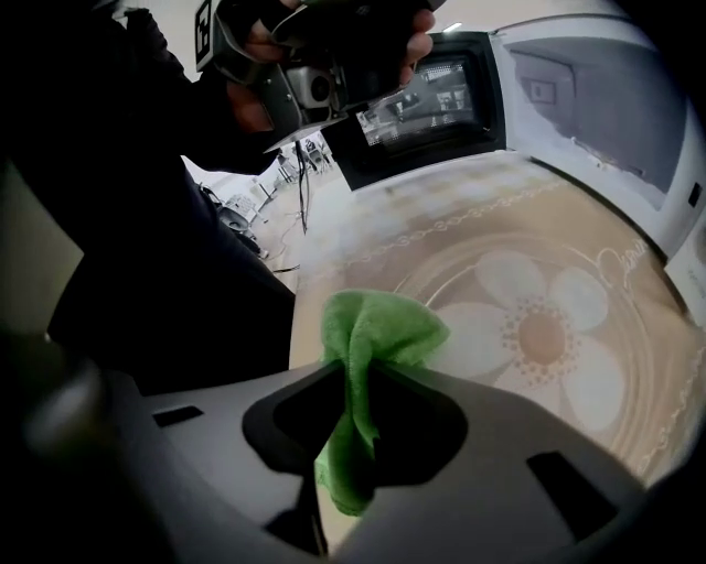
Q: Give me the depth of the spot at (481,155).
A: ~24.5 cm
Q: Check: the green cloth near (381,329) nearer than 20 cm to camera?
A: yes
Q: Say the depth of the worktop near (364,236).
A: ~24.1 cm
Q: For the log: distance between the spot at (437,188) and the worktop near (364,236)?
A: ~15.2 cm
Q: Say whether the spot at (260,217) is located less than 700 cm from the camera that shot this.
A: yes
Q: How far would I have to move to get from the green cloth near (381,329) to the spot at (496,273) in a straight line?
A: ~11.9 cm
